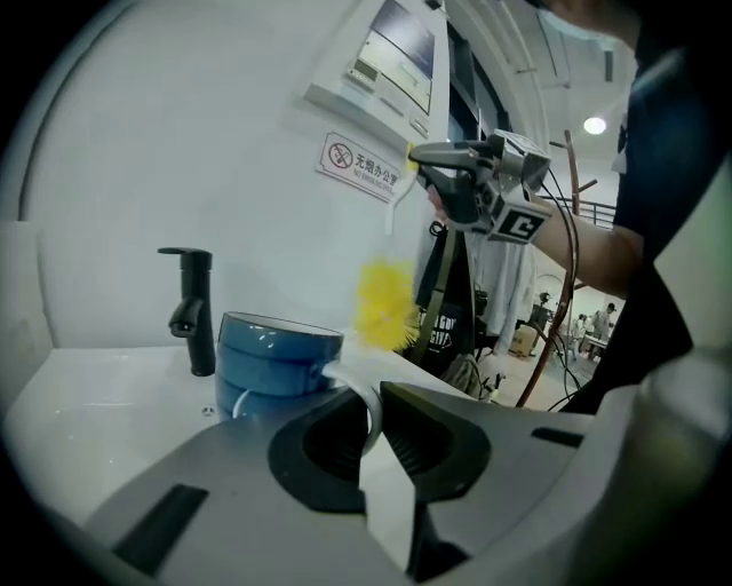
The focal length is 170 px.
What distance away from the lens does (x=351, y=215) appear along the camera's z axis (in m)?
0.40

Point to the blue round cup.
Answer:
(276, 358)

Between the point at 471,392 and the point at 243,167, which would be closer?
the point at 243,167

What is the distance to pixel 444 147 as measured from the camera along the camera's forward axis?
0.547 feet

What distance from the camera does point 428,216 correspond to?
0.55m

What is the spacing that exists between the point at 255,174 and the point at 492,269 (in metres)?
1.15

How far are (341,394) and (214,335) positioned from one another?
33.7 cm

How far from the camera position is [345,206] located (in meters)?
0.38

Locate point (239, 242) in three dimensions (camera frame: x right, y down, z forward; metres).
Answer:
(-0.238, -0.099, 0.266)

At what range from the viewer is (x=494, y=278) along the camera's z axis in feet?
2.92

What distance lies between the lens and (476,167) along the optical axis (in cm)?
16.5

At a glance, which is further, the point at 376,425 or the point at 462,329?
the point at 462,329

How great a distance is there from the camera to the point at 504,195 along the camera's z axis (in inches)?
5.45

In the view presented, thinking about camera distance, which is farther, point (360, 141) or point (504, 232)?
point (360, 141)

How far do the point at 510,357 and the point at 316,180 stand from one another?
296.1cm

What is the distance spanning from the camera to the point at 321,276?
390 millimetres

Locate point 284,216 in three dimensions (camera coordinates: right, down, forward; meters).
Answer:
(-0.169, -0.157, 0.306)

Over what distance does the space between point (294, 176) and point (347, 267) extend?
0.24m
